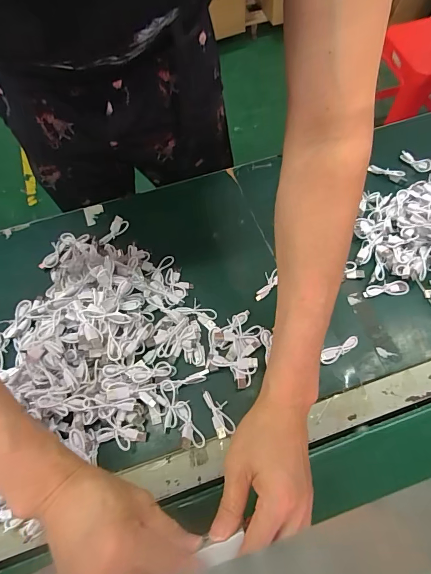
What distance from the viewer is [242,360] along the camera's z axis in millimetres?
460

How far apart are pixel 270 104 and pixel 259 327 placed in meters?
1.838

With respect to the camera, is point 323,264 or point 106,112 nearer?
point 323,264

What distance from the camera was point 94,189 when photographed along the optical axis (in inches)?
26.79

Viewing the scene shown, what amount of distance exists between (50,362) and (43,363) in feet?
0.040

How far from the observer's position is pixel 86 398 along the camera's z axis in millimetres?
432

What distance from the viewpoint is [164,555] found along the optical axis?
11.33 inches

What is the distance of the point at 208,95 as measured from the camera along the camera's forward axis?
600 mm

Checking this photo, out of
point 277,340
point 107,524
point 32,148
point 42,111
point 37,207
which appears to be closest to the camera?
point 107,524

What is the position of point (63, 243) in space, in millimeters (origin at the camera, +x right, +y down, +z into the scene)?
(-231, -66, 560)

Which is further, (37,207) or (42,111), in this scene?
(37,207)

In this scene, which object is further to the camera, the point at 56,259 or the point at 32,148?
the point at 32,148

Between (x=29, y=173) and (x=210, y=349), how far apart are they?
147.5cm

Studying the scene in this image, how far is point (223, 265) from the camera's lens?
21.49 inches

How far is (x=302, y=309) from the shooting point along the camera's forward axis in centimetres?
33.0

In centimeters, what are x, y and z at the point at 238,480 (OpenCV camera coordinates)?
(2.1, 17.4, 32.8)

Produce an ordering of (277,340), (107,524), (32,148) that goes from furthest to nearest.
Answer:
(32,148) → (277,340) → (107,524)

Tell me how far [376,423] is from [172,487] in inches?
10.29

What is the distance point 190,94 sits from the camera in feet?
1.902

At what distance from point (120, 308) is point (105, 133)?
31.1 centimetres

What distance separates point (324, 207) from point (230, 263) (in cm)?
24.5

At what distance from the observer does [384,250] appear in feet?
1.719

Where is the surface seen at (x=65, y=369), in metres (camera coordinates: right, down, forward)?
(-0.171, 0.095, 0.423)
